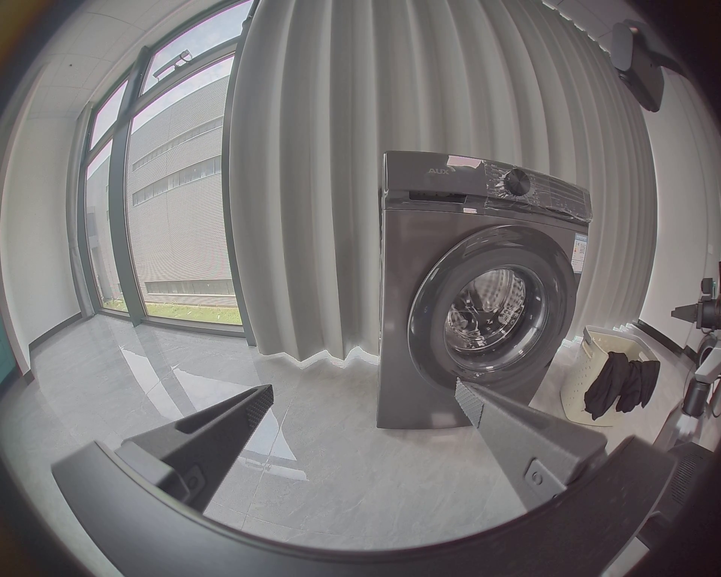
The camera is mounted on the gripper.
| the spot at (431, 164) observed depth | 342 mm |
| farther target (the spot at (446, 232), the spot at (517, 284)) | the spot at (517, 284) |
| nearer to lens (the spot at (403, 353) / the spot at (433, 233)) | the spot at (433, 233) |
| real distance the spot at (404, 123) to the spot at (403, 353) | 884 mm |
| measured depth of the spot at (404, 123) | 659 mm |
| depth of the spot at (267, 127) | 655 mm |
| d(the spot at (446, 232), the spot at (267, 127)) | 879 mm |
